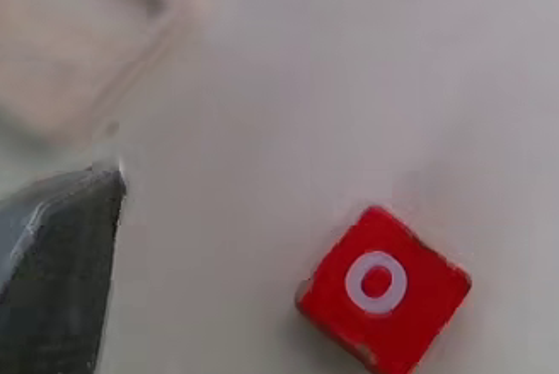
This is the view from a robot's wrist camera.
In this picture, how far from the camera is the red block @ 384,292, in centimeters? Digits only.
15.6
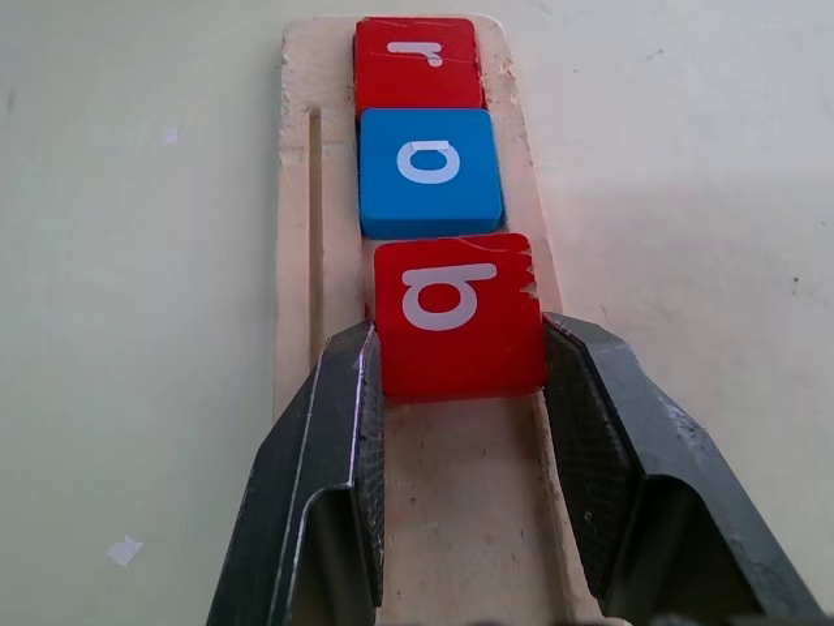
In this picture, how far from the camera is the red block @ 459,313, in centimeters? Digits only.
9.7
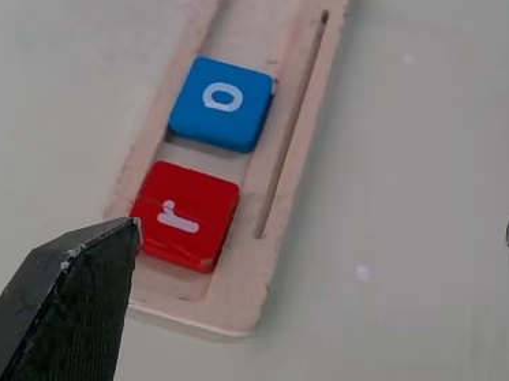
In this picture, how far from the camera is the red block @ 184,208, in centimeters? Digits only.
17.9
